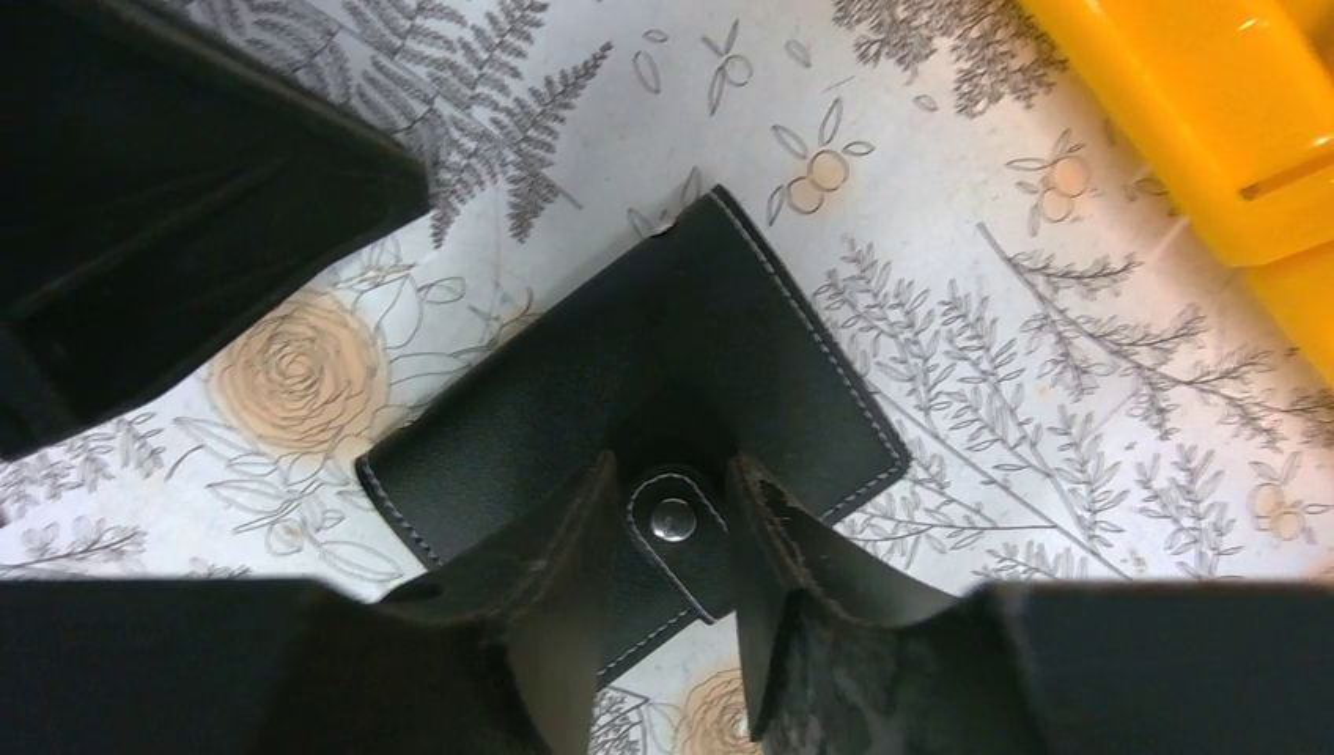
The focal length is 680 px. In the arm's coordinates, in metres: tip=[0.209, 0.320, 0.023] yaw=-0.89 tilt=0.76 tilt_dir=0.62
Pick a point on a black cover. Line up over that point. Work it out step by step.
Black cover: at (678, 368)
Going straight down, the gripper lands at: (669, 464)
Gap right in the image ≈ 0.003 m
Gap up in the image ≈ 0.021 m
Image right, in the arm's axes = (cos(yaw), sin(yaw)) = (cos(-0.89), sin(-0.89)) = (0.629, -0.777)
Image up, in the arm's axes = (-sin(yaw), cos(yaw)) = (0.777, 0.629)
Move = gap right × image right + gap up × image up = 0.003 × (0.629, -0.777) + 0.021 × (0.777, 0.629) = (0.018, 0.011) m
Goal = tip + move = (0.209, 0.320) + (0.018, 0.011) = (0.227, 0.331) m
Distance to move = √(0.018² + 0.011²) = 0.021 m
Lined up to begin with (within 0.02 m)? 0.021 ≥ 0.02, so no
